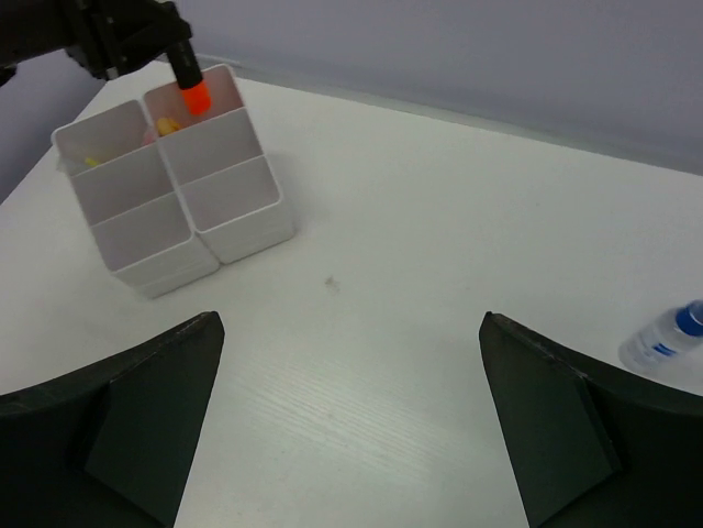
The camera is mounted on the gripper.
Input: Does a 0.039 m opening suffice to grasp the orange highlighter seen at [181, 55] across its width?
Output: Yes
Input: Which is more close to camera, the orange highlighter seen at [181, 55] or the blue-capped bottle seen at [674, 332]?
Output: blue-capped bottle
